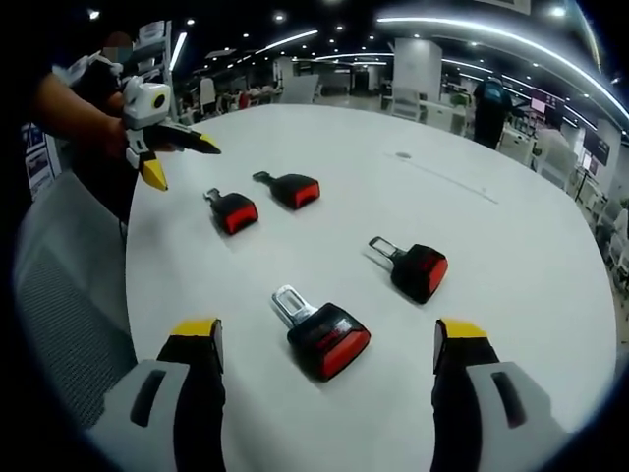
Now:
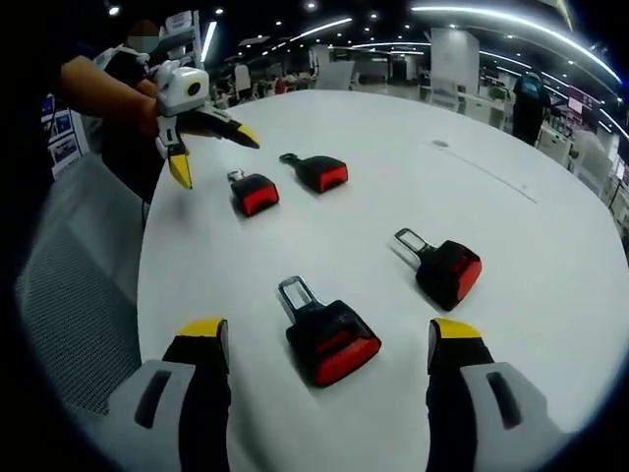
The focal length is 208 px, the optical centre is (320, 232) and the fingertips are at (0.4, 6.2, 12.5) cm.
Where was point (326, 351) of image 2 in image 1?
[325, 347]
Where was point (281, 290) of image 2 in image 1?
[275, 299]
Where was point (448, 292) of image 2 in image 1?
[421, 288]
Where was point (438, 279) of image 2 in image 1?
[411, 278]
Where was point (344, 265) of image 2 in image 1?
[326, 272]
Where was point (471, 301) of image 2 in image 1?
[441, 294]
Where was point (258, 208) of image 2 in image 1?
[240, 226]
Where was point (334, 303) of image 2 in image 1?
[325, 305]
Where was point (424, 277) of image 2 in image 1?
[397, 277]
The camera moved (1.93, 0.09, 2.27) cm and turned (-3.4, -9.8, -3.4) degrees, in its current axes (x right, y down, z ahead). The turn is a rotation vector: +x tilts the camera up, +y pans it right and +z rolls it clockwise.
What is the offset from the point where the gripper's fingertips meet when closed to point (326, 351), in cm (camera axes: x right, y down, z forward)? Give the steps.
In image 1: (325, 347)
Lens distortion: significant, but it mostly cancels in the depth
Corrected for the turn = (325, 347) rotated by (3.4, 9.8, 3.4) degrees = (354, 334)
Shift in x = 354 − 326 = 28 px
Pixels from centre = 354 − 320 = 34 px
Depth = (focal length × move right − pixels from centre × move ahead) / shift = (208 × 1.93 − 34 × 2.27) / 28 = (401.44 − 77.18) / 28 = 324.26 / 28 = 11.6 cm
Right of the camera ≈ 0.4 cm
Down from the camera ≈ 7.6 cm
From the fingertips = (right, down, depth) − fingertips = (0.4, 7.6, 11.6) − (0.4, 6.2, 12.5) = (0.0, 1.4, -0.9) cm
Would closing now pinch that exact spot? maybe
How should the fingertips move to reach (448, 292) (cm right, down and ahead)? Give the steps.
In image 1: (421, 288)
Lens distortion: too large to triangulate
Estimated depth ≈ 14.0 cm
Right of the camera ≈ 10.3 cm
Down from the camera ≈ 4.9 cm
From the fingertips = (right, down, depth) − fingertips = (10.3, 4.9, 14.0) − (0.4, 6.2, 12.5) = (9.9, -1.3, 1.5) cm
Would closing now pinch that exact spot? no
